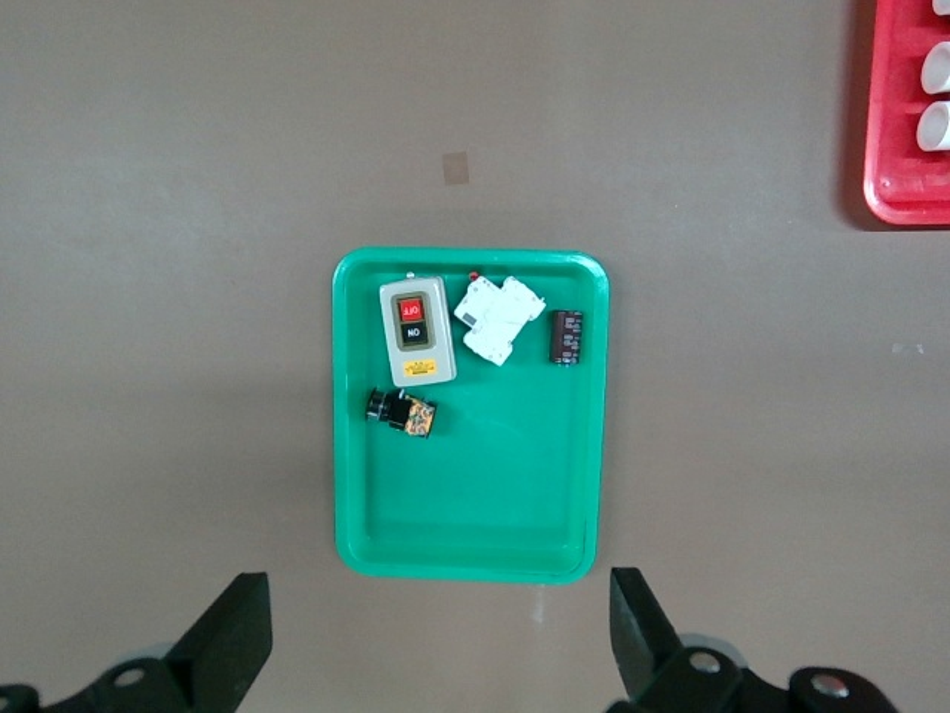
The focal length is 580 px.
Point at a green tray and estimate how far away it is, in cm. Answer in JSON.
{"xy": [490, 498], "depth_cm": 60.1}
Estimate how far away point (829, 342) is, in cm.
56.5
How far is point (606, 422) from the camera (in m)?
0.587
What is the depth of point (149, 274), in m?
0.590
